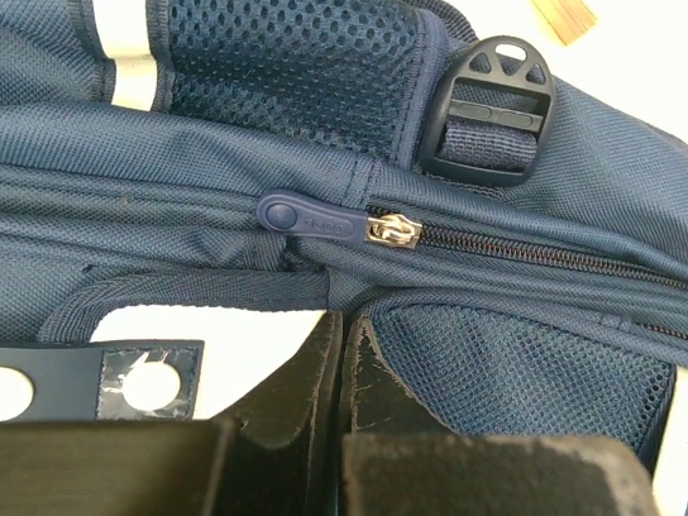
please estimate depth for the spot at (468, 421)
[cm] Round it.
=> 14 centimetres
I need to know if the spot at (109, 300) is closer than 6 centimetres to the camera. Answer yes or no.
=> no
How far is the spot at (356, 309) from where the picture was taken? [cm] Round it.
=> 15 centimetres
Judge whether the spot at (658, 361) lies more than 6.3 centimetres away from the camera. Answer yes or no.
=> yes
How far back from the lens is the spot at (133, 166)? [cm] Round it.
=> 14 centimetres
